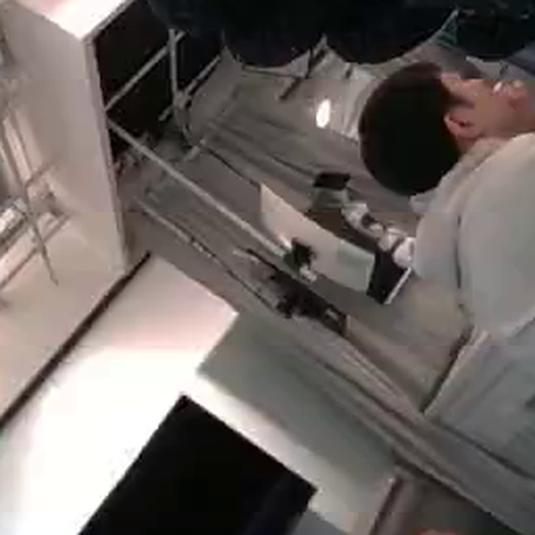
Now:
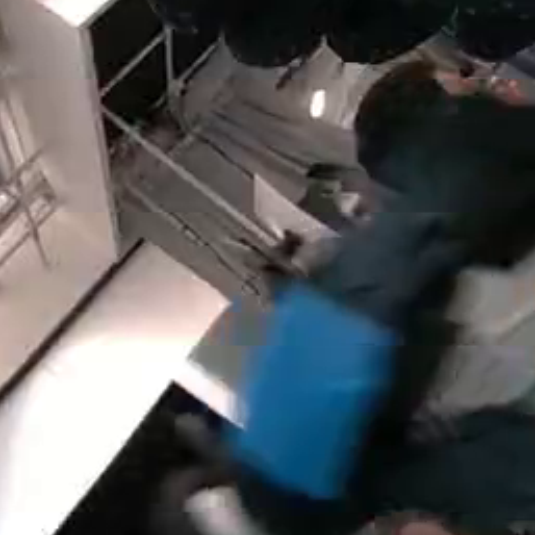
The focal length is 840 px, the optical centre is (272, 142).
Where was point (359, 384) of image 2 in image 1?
moved
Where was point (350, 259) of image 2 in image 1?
moved
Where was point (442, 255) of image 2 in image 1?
moved
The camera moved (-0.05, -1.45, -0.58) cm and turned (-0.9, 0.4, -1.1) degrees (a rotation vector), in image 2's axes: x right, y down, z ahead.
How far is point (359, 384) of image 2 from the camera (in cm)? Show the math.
Same point in image 1: it moved, so can't triangulate
Depth by eye: about 17.8 cm
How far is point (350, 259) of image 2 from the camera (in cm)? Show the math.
Same point in image 1: it moved, so can't triangulate
Depth by eye: about 18.1 cm
